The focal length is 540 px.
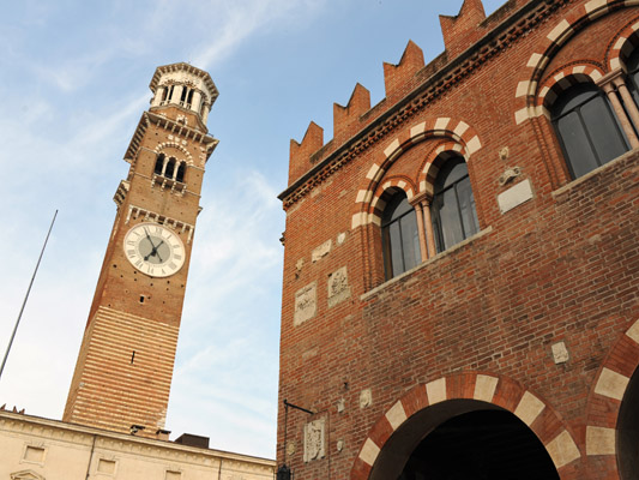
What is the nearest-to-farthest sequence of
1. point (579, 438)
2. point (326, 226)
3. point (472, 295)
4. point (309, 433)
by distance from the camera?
point (579, 438), point (472, 295), point (309, 433), point (326, 226)

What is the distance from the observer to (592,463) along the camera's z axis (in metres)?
5.32

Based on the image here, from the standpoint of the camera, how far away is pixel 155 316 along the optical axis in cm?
3231

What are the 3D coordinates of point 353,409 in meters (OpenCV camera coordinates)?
(0.50, 2.52, 8.08)

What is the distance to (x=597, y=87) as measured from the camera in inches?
285

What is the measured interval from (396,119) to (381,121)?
32 centimetres

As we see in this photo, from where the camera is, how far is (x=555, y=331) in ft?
20.4

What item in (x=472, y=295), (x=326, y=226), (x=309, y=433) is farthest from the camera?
(x=326, y=226)

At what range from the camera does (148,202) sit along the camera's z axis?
35913mm

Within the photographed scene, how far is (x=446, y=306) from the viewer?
7.56 meters

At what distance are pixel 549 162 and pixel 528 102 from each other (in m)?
1.08

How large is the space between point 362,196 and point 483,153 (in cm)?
248

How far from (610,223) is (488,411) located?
3.45 metres

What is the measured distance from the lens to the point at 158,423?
29.4m

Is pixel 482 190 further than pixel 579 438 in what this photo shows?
Yes

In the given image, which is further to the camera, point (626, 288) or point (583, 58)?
point (583, 58)

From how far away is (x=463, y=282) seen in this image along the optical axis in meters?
7.50

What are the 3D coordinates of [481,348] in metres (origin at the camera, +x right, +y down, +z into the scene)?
(2.05, 1.37, 6.87)

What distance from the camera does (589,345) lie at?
19.2 ft

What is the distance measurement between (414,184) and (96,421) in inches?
967

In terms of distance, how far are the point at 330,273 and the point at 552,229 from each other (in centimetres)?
416

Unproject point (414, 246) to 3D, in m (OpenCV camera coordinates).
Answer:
(1.58, 0.11, 9.05)
